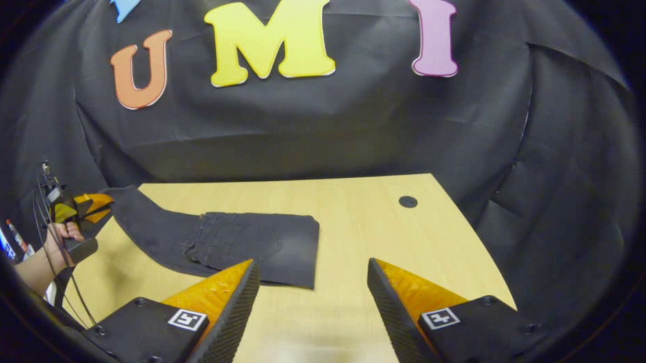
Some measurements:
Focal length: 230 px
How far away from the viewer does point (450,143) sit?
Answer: 67 centimetres.
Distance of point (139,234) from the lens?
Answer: 45 centimetres.
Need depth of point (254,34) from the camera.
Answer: 44 centimetres.
